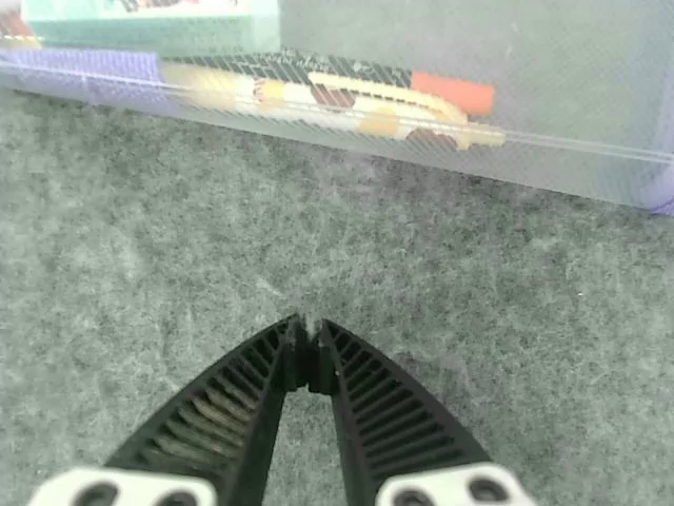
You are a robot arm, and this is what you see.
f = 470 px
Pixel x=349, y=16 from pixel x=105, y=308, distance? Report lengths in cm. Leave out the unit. 11.5
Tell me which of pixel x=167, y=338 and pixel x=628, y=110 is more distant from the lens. pixel x=628, y=110
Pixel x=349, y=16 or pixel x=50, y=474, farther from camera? pixel x=349, y=16
